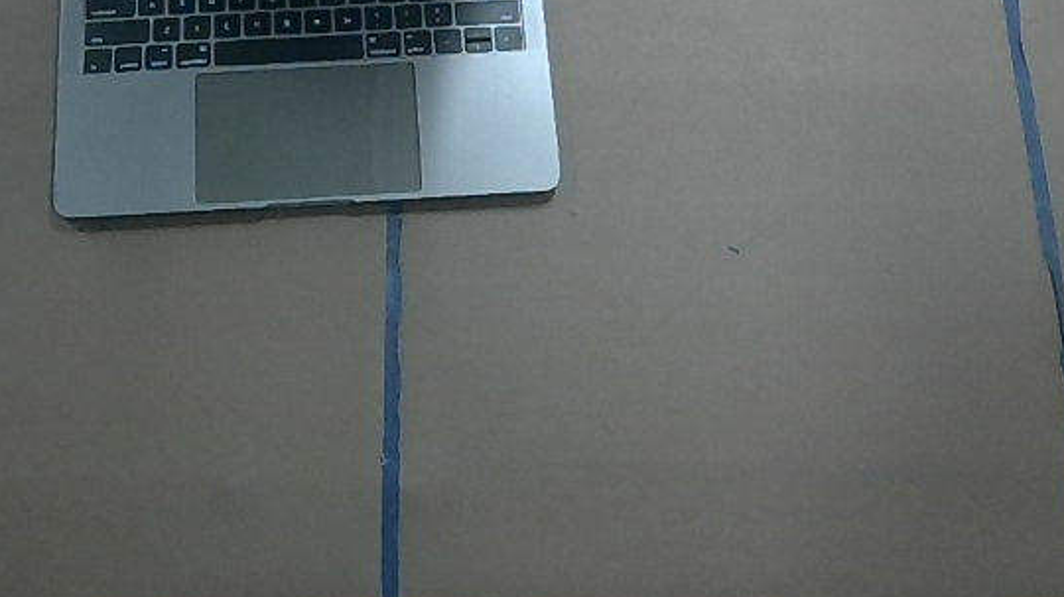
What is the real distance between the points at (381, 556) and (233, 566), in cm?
8.2
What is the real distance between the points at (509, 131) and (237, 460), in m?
0.253
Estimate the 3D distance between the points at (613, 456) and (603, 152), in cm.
18.4
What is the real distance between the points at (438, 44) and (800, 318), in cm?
27.6
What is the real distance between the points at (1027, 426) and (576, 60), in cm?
34.1
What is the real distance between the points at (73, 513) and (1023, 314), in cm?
56.6
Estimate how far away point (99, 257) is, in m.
0.828
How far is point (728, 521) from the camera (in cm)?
78.1
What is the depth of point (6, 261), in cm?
82.6
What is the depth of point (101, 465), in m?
0.787
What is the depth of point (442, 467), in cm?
78.7
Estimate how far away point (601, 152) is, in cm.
85.4
